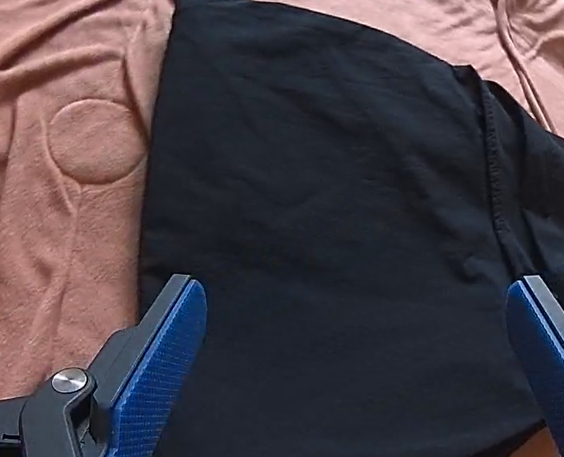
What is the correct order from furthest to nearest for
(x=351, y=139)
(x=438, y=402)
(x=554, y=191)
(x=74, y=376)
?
(x=554, y=191) → (x=351, y=139) → (x=438, y=402) → (x=74, y=376)

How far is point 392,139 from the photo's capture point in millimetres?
292

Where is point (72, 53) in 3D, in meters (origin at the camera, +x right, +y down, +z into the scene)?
(-0.123, -0.094, 0.251)

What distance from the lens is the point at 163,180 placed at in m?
0.233

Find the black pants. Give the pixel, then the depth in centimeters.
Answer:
(349, 203), 26.8 centimeters

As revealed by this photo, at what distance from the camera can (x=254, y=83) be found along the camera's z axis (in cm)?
26.6

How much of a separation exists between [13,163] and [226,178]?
0.110m

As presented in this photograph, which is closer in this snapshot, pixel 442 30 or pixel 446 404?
pixel 446 404

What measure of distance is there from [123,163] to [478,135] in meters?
0.242

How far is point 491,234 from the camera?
315mm

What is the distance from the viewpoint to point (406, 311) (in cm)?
26.0

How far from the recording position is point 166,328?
0.098 m

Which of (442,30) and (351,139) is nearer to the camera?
(351,139)

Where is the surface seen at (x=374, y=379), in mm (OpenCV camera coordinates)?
(44, 77, 234)

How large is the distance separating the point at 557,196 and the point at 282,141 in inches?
9.26

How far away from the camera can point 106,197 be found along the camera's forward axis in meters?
0.238

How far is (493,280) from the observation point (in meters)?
0.297

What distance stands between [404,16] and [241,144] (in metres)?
0.267
